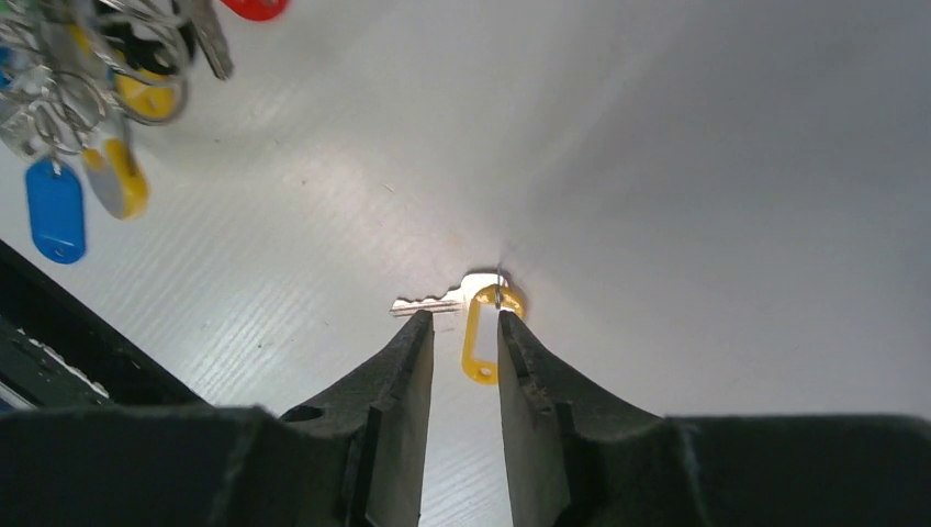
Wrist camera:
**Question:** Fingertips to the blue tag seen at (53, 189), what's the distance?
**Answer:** 193 mm

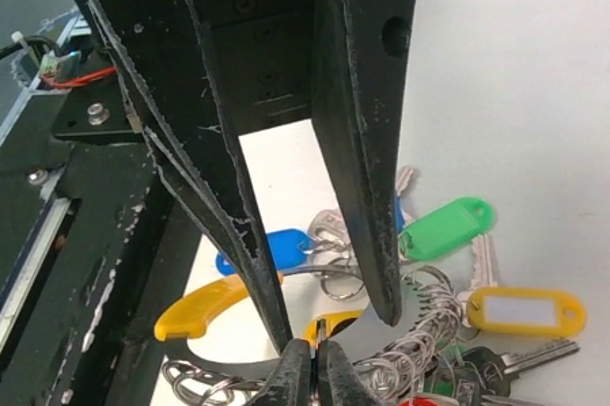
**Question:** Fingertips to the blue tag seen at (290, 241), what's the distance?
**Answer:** 138 mm

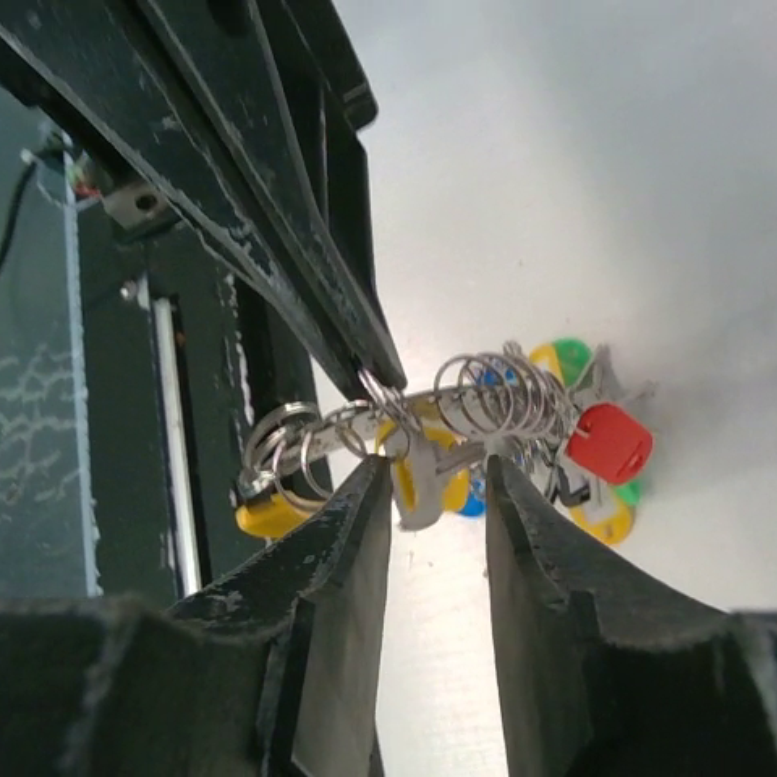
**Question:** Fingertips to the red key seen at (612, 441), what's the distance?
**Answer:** 101 mm

